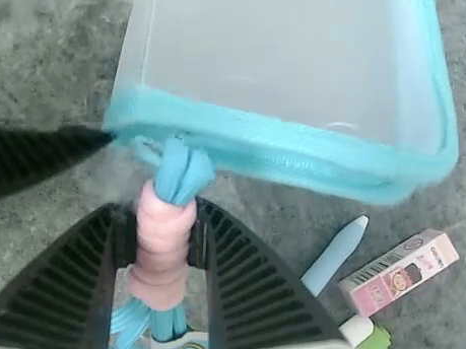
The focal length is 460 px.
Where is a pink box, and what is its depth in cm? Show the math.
Pixel: (399, 270)
Edges: (351, 301), (449, 239)
Size in the image = sqrt((449 - 351)^2 + (301 - 239)^2) = 116 px
Real size: about 5.9 cm
Depth = focal length * real size / size in the image = 460 * 5.9 / 116 = 23.4 cm
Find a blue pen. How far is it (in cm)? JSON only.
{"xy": [335, 259], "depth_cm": 23.5}
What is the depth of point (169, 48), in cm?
22.4
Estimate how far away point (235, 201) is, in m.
0.234
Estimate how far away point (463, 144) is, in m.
0.252
